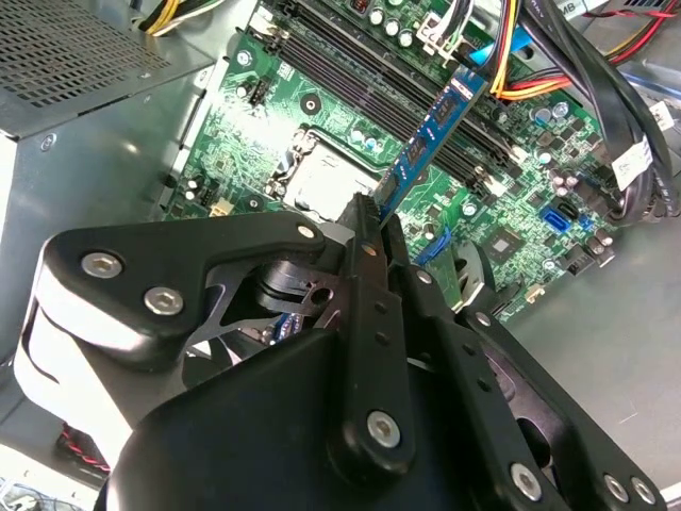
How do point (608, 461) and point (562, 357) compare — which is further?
point (562, 357)

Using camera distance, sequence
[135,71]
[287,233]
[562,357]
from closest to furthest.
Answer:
[287,233]
[135,71]
[562,357]

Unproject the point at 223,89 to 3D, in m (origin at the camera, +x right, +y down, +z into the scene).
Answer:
(-0.066, -0.093, 0.241)

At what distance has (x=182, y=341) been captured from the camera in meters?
0.072

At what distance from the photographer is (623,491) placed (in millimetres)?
80

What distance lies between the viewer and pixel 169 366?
0.075 meters

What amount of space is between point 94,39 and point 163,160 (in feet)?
0.274

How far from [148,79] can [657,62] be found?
20.1 cm

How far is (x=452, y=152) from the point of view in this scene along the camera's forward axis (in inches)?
9.37

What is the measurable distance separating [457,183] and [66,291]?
0.223 meters

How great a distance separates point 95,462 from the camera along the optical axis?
0.619ft

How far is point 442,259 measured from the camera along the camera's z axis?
253 mm

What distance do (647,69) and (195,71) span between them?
0.666 ft

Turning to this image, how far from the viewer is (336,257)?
124 mm

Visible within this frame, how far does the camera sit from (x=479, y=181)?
237 mm

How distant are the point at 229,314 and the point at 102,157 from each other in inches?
4.30

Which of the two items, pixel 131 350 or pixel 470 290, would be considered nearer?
pixel 131 350

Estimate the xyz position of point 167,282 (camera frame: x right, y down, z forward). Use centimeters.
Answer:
(-3.2, 0.6, 7.7)

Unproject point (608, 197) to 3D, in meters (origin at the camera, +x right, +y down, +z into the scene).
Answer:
(0.139, -0.028, 0.216)

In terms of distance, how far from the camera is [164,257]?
0.271 feet

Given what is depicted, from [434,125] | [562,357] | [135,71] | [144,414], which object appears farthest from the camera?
[562,357]

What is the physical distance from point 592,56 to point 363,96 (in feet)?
0.359

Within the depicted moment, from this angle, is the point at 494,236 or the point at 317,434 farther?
the point at 494,236
